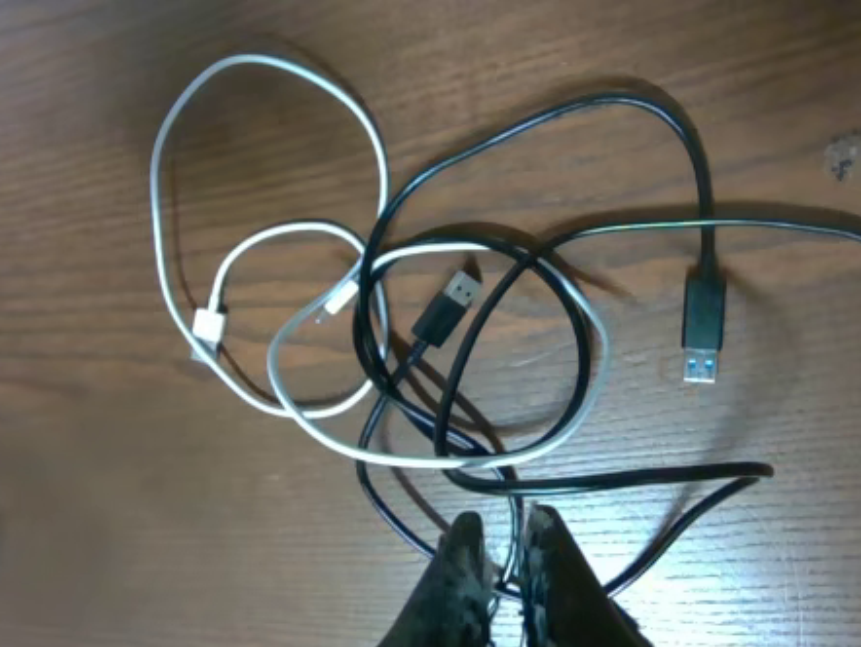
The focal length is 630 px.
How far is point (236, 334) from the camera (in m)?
0.312
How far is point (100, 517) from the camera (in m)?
0.354
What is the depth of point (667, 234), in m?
0.245
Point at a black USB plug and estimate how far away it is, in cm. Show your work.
Location: (443, 314)
Edges: (423, 340), (470, 278)
Size in the image = √((470 - 423)² + (340 - 278)²) = 78 px
Physical size ≈ 3.3 cm
Distance = focal length · physical size / size in the image = 630 · 3.3 / 78 = 26.7 cm
